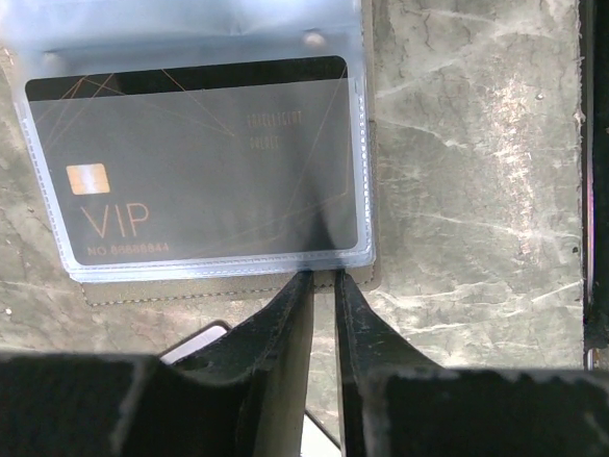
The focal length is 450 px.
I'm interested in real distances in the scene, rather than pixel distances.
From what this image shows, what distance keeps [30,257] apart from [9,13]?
0.264 ft

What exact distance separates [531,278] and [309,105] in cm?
9.8

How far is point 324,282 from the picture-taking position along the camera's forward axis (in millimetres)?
156

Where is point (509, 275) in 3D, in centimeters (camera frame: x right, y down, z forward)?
(7.1, 1.6, 15.1)

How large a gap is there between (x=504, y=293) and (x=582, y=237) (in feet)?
0.104

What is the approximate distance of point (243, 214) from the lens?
0.429 feet

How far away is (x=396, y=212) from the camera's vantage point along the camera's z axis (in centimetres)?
14.5

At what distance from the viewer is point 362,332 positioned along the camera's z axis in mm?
91

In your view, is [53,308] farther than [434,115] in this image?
Yes

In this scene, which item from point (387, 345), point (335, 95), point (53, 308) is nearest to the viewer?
point (387, 345)

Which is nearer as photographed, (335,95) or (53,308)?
(335,95)

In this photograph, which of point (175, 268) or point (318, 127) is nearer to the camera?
point (318, 127)

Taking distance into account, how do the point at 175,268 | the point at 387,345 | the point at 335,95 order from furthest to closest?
the point at 175,268 → the point at 335,95 → the point at 387,345

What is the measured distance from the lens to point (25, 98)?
0.409ft

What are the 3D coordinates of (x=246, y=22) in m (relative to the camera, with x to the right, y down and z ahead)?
(-0.015, -0.052, 0.115)

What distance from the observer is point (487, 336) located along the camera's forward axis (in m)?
0.161

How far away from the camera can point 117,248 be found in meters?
0.139

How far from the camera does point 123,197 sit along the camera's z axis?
0.435ft

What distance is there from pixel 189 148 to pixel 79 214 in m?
0.040

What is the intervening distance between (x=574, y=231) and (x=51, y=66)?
6.42 inches

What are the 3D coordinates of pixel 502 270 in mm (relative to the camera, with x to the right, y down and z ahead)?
(69, 14, 150)

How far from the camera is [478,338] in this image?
0.162 meters

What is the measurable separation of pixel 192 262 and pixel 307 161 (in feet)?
0.156
